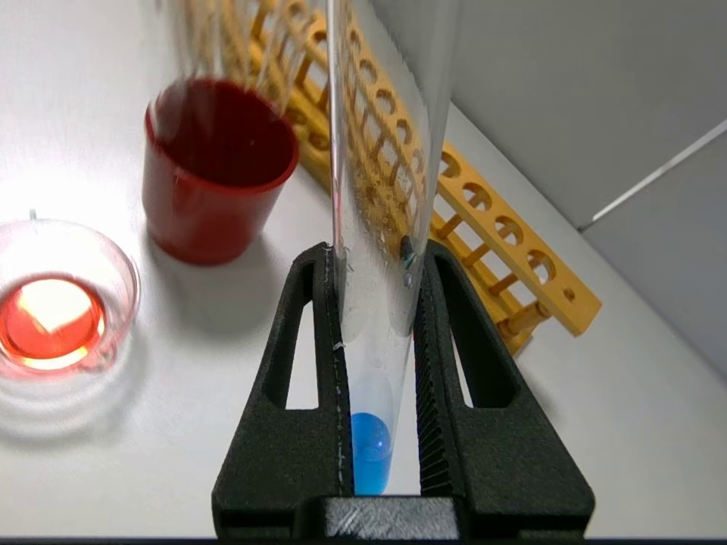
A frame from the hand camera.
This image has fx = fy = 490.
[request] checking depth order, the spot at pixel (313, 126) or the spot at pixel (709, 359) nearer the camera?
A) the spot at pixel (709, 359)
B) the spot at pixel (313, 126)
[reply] B) the spot at pixel (313, 126)
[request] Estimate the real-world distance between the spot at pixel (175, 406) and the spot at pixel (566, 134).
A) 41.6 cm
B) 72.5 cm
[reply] A) 41.6 cm
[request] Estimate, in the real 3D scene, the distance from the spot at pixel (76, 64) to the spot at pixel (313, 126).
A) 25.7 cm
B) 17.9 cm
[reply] B) 17.9 cm
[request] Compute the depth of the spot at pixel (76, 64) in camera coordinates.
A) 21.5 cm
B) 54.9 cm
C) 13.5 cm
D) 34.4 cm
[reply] D) 34.4 cm
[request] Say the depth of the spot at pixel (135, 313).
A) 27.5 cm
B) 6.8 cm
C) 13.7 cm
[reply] A) 27.5 cm
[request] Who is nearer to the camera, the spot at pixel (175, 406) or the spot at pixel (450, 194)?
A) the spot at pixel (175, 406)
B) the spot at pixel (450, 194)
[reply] A) the spot at pixel (175, 406)
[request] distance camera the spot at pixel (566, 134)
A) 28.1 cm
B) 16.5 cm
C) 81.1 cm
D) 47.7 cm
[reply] D) 47.7 cm
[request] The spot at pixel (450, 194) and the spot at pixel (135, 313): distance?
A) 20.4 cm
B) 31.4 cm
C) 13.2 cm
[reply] A) 20.4 cm
